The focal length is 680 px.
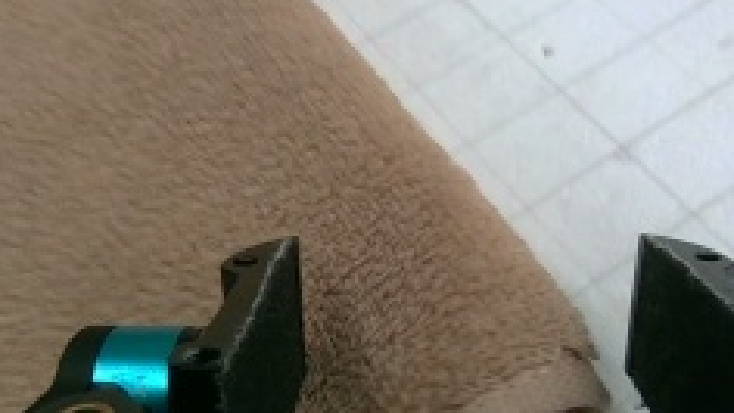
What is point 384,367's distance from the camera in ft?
0.304

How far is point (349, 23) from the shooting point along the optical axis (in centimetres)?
16.1

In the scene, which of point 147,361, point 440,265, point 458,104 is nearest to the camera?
point 147,361

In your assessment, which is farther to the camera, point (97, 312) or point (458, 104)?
point (458, 104)

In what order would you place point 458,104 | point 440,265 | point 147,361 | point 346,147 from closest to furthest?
point 147,361 → point 440,265 → point 346,147 → point 458,104

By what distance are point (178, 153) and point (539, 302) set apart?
7.2cm

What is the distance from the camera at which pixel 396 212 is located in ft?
0.349

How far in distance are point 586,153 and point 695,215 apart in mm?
23

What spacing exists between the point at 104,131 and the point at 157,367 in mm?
74

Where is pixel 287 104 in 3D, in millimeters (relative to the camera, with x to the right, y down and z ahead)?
(-15, -19, 129)

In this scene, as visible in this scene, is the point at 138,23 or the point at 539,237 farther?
the point at 138,23

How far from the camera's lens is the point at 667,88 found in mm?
138

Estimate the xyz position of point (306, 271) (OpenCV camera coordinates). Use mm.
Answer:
(-9, 10, 106)

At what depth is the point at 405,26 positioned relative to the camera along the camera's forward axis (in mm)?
158

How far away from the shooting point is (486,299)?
0.094 meters

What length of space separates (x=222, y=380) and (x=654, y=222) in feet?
0.288

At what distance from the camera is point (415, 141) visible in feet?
0.377

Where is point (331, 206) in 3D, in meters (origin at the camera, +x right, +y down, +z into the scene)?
(-0.006, 0.000, 0.112)

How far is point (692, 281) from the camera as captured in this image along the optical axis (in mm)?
79

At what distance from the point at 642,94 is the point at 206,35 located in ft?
0.299

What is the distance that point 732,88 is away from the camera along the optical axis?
0.135m

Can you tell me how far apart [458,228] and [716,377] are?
4.1 centimetres
